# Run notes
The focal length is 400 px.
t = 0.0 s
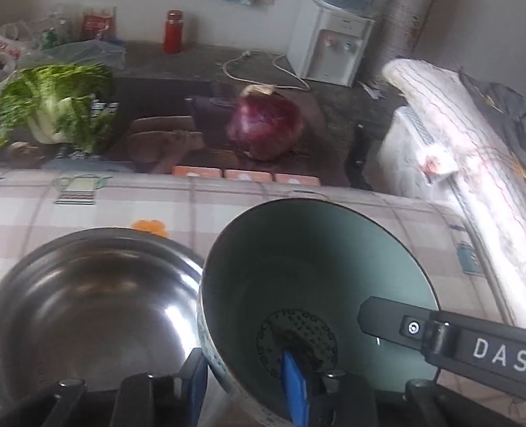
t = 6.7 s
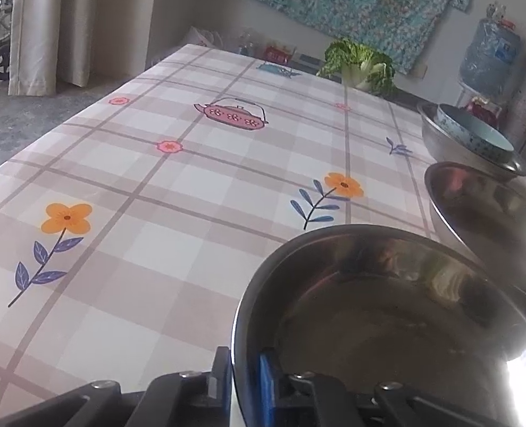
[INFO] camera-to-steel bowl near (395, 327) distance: 0.20m
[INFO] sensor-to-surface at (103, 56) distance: 1.65m
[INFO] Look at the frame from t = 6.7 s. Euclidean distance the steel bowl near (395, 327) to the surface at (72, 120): 0.31m
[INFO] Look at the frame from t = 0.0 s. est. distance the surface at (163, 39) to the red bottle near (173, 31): 0.07m
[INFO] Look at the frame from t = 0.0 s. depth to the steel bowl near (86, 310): 0.26m
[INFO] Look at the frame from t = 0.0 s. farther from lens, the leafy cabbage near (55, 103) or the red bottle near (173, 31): The red bottle
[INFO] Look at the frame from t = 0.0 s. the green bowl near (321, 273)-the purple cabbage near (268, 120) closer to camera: The green bowl
